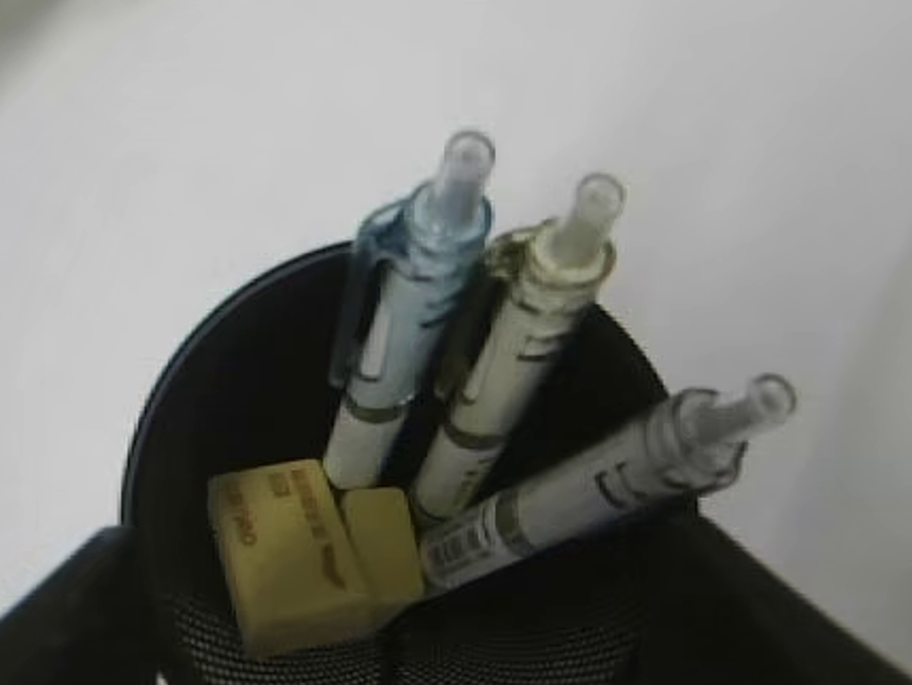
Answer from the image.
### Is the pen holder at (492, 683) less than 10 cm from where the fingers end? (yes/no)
Yes.

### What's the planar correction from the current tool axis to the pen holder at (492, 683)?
1.5 cm right; 4.6 cm down.

